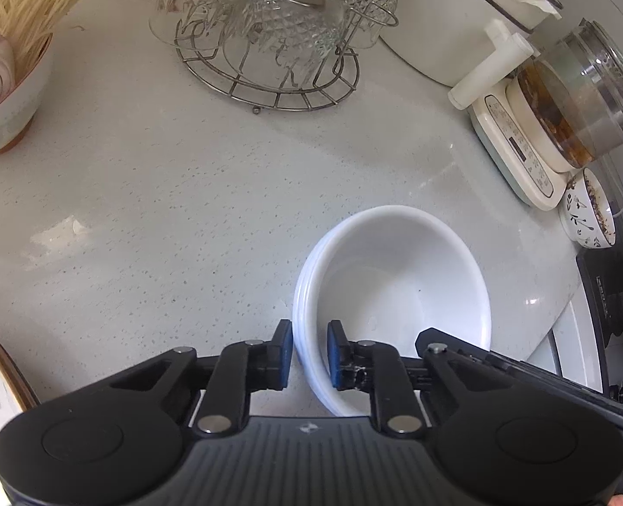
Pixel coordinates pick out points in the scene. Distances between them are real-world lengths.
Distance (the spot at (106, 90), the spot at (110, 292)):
150 mm
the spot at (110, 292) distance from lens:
154 mm
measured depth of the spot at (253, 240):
194 mm
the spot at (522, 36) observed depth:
229 mm
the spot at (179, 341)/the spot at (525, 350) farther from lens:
the spot at (525, 350)
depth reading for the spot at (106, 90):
181 mm
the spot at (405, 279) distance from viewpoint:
201 mm
